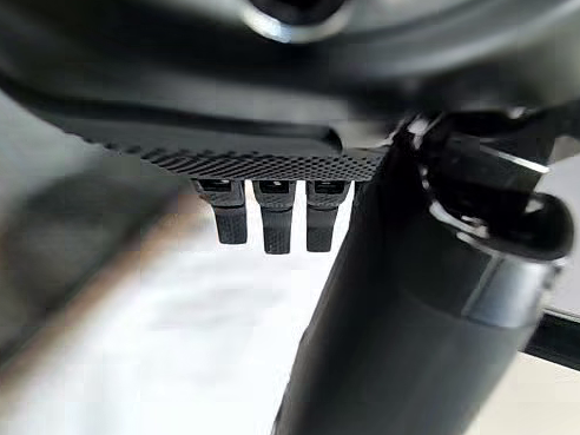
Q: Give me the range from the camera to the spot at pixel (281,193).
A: 5.8 inches
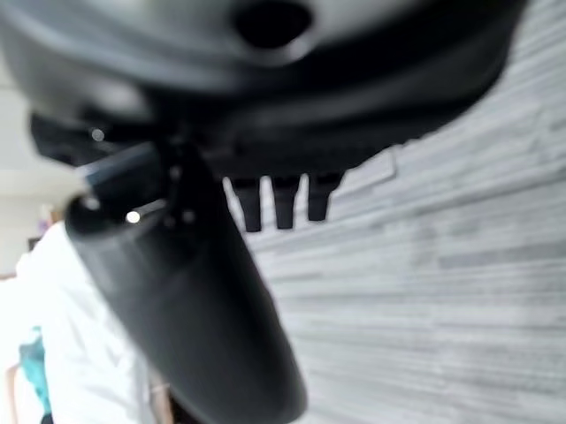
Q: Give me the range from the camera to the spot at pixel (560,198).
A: 14.9 inches
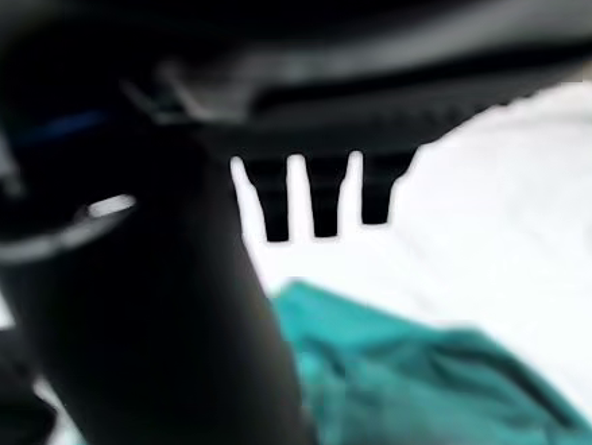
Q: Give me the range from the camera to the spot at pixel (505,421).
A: 9.0 inches
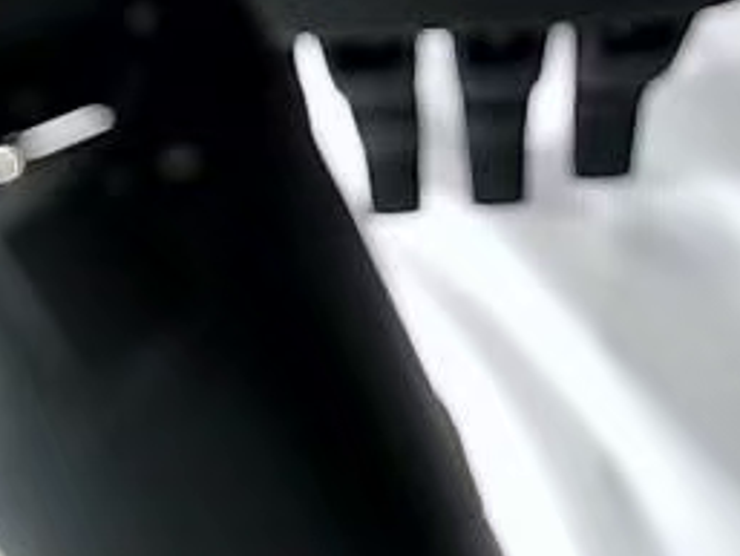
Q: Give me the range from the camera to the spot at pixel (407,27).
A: 3.3 inches
